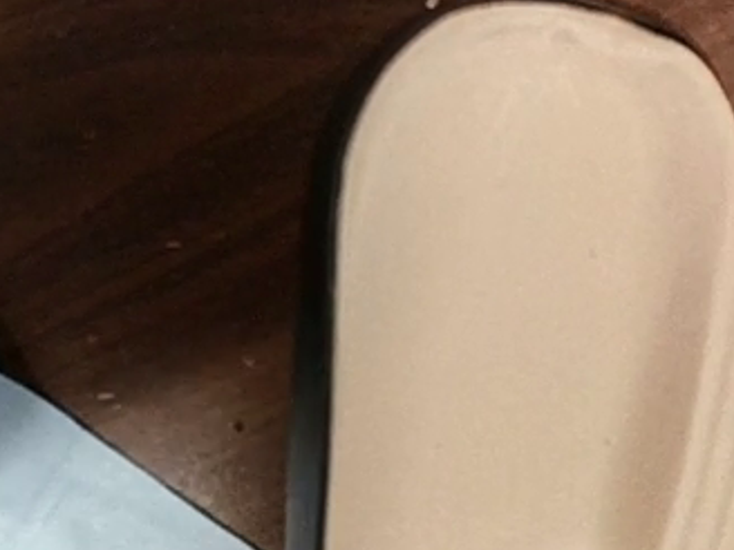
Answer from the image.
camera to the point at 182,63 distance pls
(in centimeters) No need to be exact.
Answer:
15cm.
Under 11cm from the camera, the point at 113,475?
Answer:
No.
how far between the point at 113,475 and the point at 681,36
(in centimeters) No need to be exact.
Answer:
17cm.
